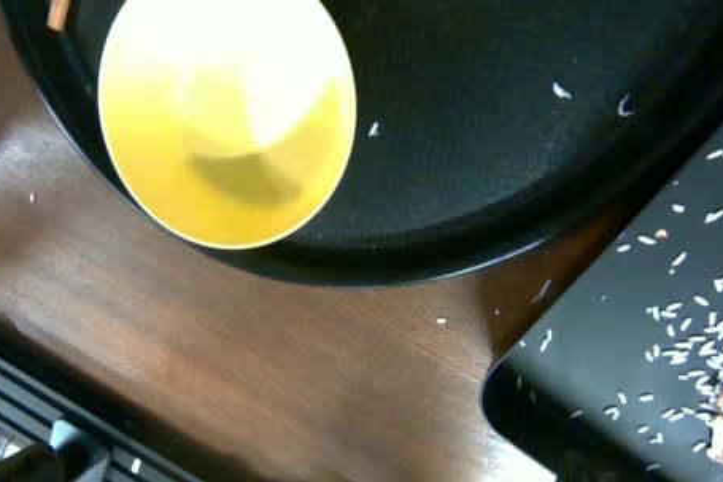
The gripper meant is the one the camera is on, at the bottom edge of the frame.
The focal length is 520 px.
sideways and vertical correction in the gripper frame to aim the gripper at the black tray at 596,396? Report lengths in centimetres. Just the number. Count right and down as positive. (14.6, 8.7)
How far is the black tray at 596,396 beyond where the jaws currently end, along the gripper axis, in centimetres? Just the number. 14.1
